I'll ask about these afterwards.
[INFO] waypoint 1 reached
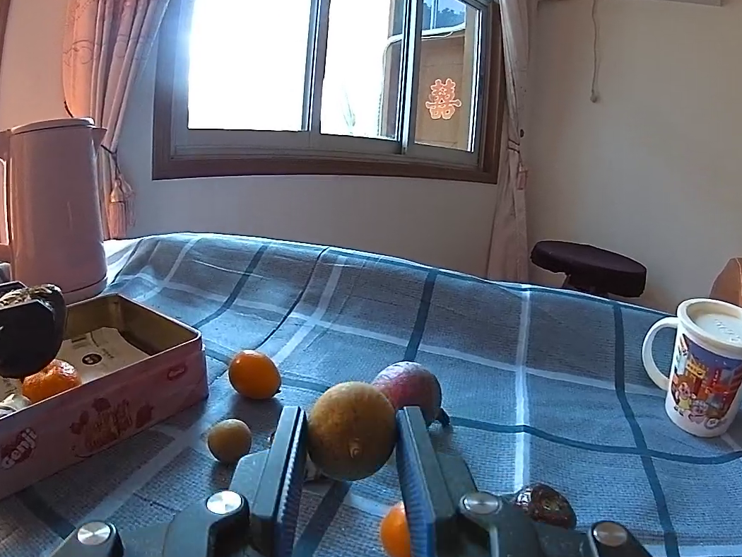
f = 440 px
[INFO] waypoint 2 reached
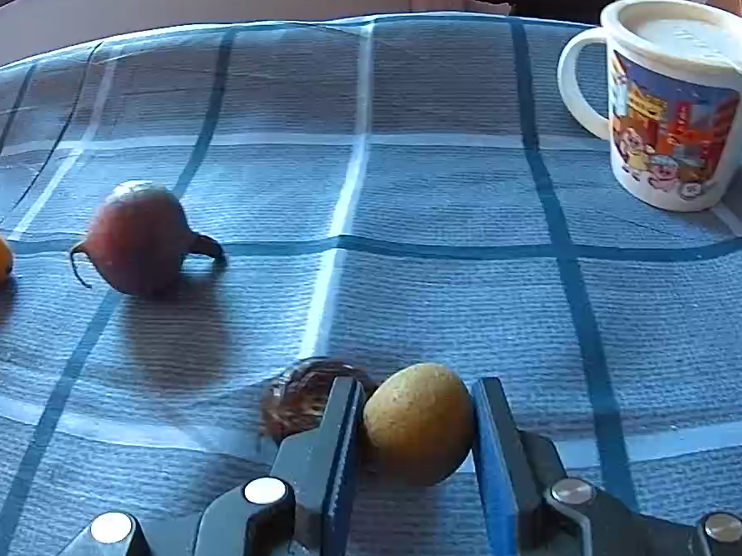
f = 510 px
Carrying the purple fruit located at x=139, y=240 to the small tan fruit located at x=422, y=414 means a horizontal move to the right in the frame.
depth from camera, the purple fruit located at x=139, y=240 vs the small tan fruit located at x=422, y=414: farther
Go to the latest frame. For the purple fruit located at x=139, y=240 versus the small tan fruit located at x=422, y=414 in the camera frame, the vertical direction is up.
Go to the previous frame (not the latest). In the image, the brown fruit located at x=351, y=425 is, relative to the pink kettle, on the right.
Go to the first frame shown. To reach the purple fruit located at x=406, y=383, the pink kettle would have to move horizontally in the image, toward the right.
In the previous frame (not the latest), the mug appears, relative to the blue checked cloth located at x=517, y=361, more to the right.
